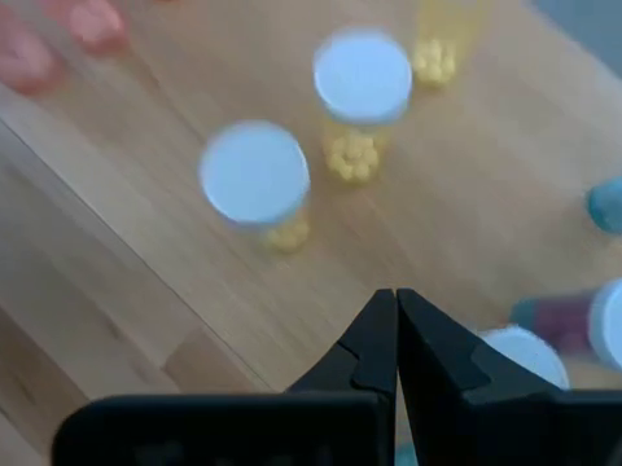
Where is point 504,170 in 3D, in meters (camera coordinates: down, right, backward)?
(-0.026, 0.081, -0.167)

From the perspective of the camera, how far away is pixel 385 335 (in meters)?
0.076

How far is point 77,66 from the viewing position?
18.4 centimetres

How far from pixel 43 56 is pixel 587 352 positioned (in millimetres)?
217

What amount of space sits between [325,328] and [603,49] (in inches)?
61.82

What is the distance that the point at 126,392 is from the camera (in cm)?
29.9

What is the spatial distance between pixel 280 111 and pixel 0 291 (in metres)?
0.262

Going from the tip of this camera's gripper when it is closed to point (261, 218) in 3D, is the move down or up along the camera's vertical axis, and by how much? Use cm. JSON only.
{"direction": "up", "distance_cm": 2.2}

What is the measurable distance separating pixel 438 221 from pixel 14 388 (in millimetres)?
304

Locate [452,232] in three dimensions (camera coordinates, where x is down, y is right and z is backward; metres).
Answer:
(0.000, 0.057, -0.164)

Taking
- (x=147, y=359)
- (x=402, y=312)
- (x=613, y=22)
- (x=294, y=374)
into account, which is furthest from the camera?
(x=613, y=22)

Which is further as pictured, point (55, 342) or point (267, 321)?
point (55, 342)

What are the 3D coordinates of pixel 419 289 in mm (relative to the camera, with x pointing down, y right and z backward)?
(22, 42, -159)

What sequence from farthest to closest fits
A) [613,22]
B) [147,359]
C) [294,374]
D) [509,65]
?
[613,22] > [147,359] > [509,65] > [294,374]

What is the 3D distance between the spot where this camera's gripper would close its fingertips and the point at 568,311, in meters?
0.058

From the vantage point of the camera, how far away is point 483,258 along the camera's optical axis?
16.1cm

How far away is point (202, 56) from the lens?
0.183m

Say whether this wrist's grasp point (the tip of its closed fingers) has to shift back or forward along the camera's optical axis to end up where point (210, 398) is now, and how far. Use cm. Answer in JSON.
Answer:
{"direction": "back", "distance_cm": 7.0}

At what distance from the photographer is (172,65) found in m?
0.183

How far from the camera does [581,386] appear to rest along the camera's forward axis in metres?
0.149

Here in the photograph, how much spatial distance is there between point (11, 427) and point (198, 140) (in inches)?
10.05

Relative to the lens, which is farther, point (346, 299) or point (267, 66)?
point (267, 66)

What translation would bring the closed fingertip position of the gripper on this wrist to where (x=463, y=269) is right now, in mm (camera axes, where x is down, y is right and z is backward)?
(-4, 37, -54)

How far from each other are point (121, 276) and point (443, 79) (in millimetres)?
256

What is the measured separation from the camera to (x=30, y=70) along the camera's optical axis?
0.572ft

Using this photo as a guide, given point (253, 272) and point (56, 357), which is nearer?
point (253, 272)

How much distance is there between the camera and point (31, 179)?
33.3 cm
